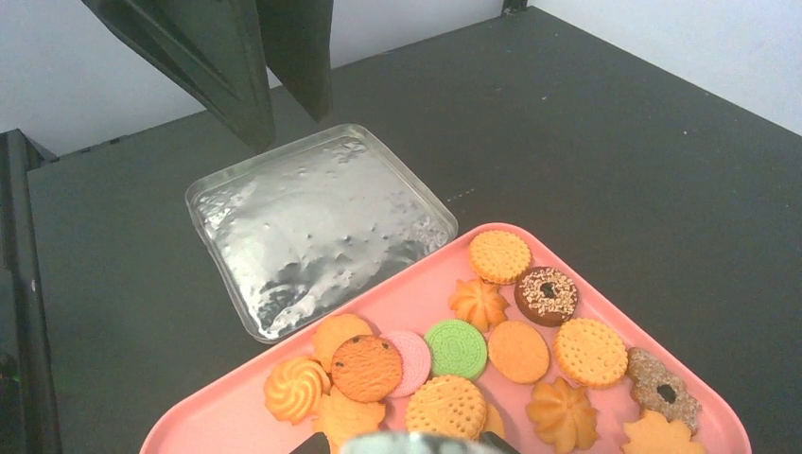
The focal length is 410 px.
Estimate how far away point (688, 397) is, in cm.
24.9
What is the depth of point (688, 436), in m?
0.23
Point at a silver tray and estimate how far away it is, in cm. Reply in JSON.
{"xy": [319, 217], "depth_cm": 35.5}
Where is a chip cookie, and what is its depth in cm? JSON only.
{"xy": [366, 359], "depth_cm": 25.0}
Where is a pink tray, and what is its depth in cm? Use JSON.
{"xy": [218, 421], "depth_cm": 24.8}
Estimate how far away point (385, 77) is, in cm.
51.1
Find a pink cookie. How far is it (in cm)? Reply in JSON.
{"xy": [410, 344], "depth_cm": 26.7}
